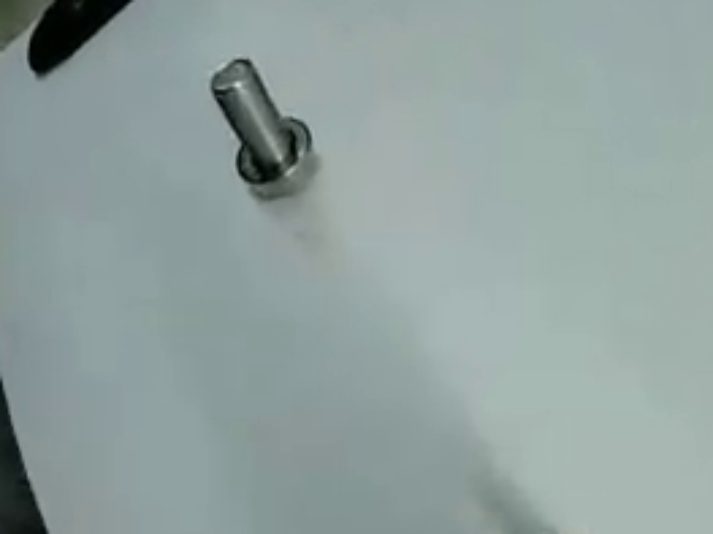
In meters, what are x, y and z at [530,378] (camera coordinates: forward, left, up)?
(0.196, -0.062, -0.040)

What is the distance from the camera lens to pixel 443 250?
229 millimetres

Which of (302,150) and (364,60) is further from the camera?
(364,60)

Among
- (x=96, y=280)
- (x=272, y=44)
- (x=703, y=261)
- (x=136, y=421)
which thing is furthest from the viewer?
(x=272, y=44)

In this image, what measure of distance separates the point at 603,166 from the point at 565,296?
65mm

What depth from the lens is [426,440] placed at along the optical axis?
0.646 ft

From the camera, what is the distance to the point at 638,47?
0.25 metres

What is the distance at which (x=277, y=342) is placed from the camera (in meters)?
0.23

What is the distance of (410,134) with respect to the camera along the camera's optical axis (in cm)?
26.1

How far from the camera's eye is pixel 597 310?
0.655 ft

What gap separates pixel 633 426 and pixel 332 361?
0.12 meters

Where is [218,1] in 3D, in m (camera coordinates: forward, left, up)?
(0.365, 0.109, 0.182)

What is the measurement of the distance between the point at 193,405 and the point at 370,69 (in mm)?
183

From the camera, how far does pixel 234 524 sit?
0.20 metres

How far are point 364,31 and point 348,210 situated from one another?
4.72 inches

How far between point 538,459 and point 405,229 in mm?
107

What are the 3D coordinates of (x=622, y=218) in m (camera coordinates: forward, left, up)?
(0.214, -0.106, 0.021)

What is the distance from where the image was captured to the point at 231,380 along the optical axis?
0.754 ft

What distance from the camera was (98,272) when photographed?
11.03 inches

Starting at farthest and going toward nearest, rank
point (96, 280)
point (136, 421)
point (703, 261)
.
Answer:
point (96, 280) → point (136, 421) → point (703, 261)

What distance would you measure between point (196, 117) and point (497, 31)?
169 mm

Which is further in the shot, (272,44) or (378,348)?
(272,44)

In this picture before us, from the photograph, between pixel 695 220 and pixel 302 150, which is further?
pixel 302 150
